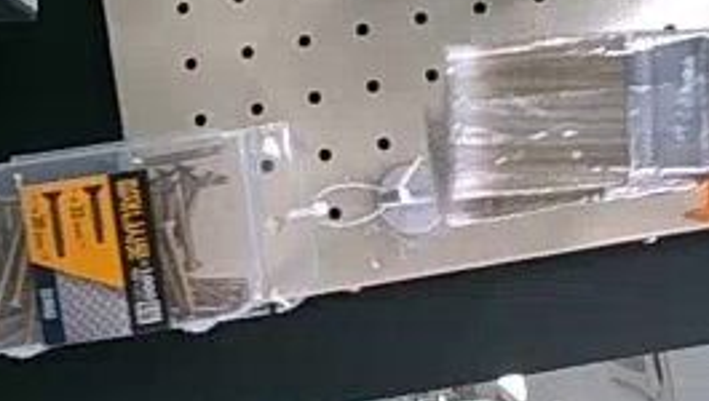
How much extra distance from the camera does the spot at pixel [662, 212] have compared with the spot at pixel [643, 132]?
Answer:
Estimated 92 mm.
Tell me the distance from the viewpoint to the spot at pixel [161, 359].
Answer:
301 mm, roughly.
depth from camera for the spot at pixel [624, 41]
Answer:
That's 194 mm.
Is the spot at pixel [228, 236] more remote from the camera than the spot at pixel [68, 129]? True or false?
Answer:
False.
